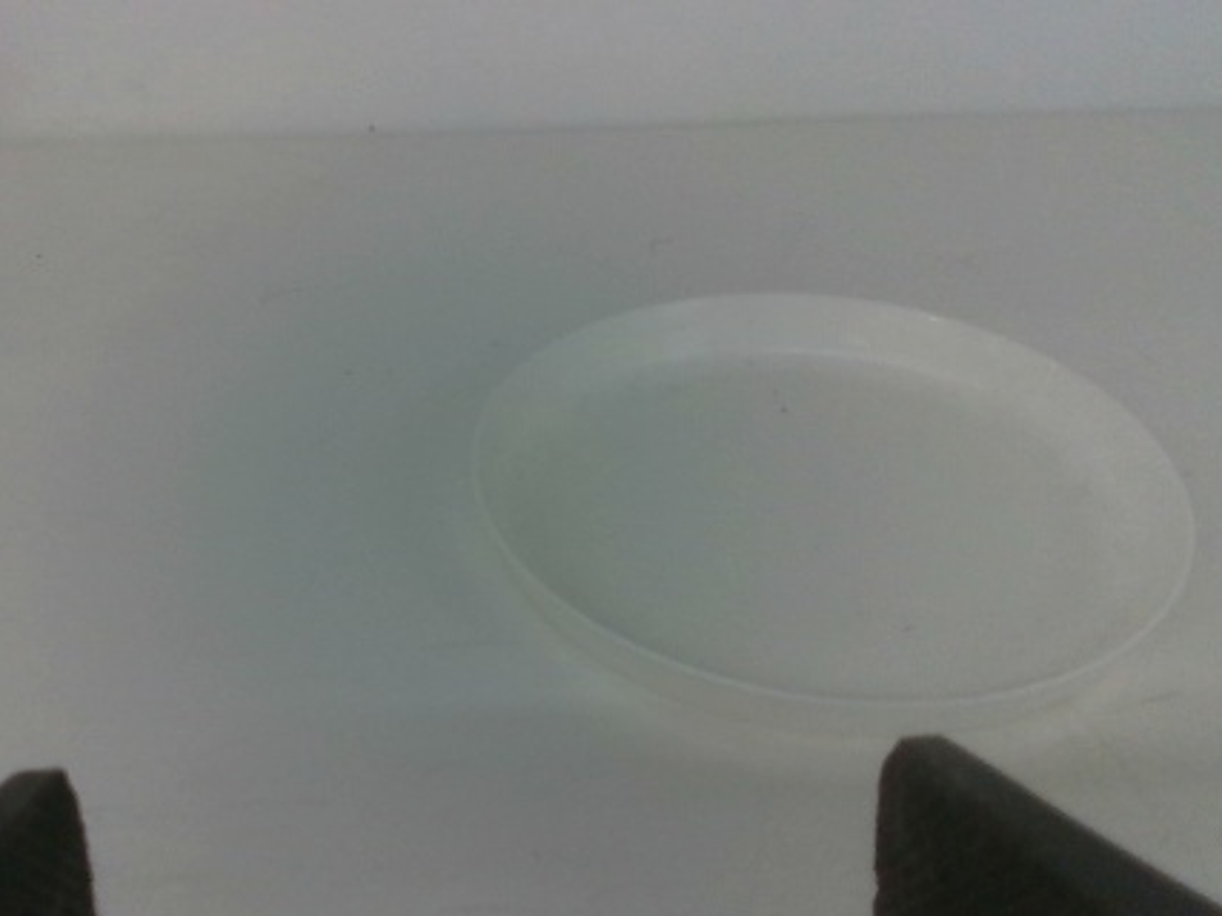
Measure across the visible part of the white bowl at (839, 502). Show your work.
Real span: about 19.1 cm
Edge pixels: (477, 435), (1183, 582)
Span in the image = sqrt((1183 - 477)^2 + (582 - 435)^2) = 721 px
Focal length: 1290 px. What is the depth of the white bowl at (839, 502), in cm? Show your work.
Distance from the camera = focal length * real span / span in the image = 1290 * 19.1 / 721 = 34.2 cm
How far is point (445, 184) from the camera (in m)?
0.567
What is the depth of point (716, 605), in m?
0.338
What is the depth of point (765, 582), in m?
0.344
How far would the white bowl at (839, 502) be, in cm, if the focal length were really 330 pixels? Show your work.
Distance from the camera = focal length * real span / span in the image = 330 * 19.1 / 721 = 8.7 cm
